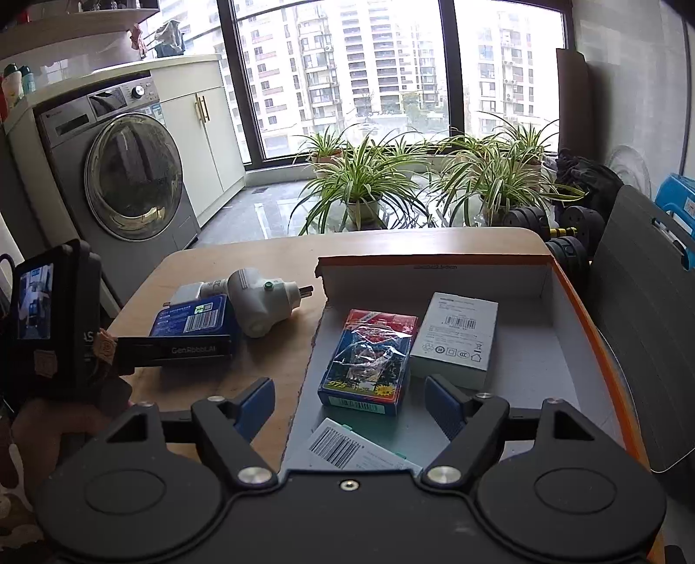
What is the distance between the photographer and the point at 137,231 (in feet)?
3.115

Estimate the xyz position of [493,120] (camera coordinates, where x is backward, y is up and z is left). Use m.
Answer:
(-1.459, 1.023, -0.795)

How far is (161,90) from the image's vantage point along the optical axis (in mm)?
986

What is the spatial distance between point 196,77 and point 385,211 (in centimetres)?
121.2

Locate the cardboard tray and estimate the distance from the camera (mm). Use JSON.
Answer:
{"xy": [574, 302], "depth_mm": 219}

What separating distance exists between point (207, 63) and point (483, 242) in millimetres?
1777

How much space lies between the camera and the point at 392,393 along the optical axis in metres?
0.214

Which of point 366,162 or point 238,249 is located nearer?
point 238,249

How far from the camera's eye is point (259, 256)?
43.0 centimetres

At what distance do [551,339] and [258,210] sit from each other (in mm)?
1557

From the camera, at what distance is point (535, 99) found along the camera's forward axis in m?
1.307

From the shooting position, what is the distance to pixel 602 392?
165mm

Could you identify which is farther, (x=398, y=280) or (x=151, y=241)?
(x=151, y=241)

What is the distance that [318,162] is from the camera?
58.46 inches

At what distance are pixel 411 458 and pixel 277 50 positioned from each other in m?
1.992

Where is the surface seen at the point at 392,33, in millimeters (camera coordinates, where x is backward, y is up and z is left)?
(-1249, 1433, -227)

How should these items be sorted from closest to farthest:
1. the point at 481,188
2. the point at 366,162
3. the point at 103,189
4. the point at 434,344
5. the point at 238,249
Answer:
the point at 434,344 < the point at 238,249 < the point at 103,189 < the point at 481,188 < the point at 366,162

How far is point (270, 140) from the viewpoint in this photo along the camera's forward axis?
1769mm
